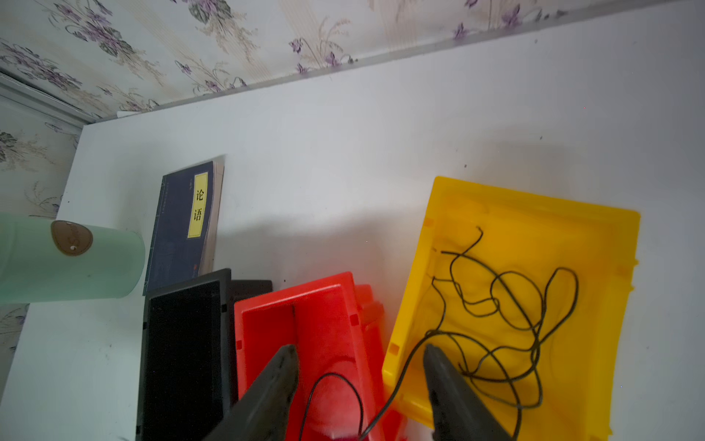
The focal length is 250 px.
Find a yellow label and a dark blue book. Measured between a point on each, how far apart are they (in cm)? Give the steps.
Yellow label: at (202, 178), depth ≈ 37.6 cm
Dark blue book: at (182, 250), depth ≈ 36.2 cm
Gap in the image plane ≈ 10.3 cm
Depth gap = 37.6 - 36.2 = 1.4 cm
Total distance = √(gap in the image plane² + depth gap²) = √(10.3² + 1.4²) = 10.4 cm
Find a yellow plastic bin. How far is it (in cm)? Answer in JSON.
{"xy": [596, 253], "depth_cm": 16.2}
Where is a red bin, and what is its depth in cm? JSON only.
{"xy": [324, 316], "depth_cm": 27.4}
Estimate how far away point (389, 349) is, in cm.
17.8
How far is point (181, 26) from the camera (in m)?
0.348
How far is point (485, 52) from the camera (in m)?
0.274
